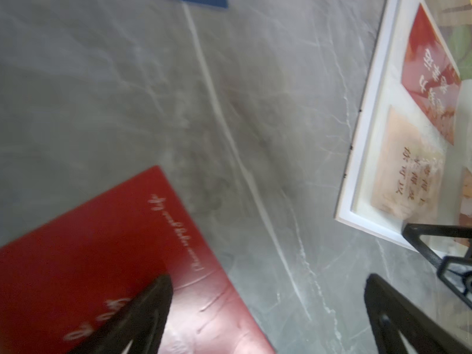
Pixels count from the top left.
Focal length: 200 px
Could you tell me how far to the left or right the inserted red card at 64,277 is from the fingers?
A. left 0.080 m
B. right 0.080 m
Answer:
A.
